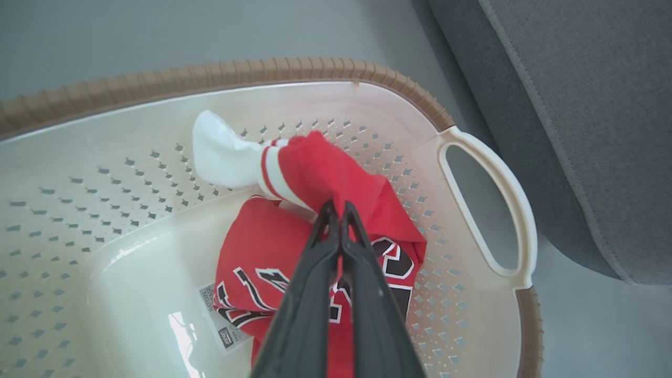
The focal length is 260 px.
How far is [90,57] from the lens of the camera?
0.751 ft

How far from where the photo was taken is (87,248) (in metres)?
0.177

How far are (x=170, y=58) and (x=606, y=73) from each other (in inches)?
17.52

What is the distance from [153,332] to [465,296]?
0.263m

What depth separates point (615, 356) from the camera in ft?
1.536

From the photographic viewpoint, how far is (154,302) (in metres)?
0.213

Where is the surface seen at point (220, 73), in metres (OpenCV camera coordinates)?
(-0.056, -0.061, 0.119)

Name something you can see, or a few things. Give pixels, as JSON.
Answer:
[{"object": "label sticker", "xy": [221, 320]}]

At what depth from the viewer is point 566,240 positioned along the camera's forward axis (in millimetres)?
309

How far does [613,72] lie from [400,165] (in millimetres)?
235

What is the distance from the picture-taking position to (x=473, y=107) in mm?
452

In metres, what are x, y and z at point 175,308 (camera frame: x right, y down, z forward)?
(-0.143, 0.095, 0.218)

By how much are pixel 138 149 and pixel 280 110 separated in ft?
0.276

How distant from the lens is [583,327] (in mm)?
447

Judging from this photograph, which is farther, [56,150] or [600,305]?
[600,305]

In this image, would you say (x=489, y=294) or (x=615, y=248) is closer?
(x=489, y=294)

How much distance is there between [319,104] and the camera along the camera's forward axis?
0.175m

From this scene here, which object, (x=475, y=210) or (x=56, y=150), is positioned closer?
(x=56, y=150)
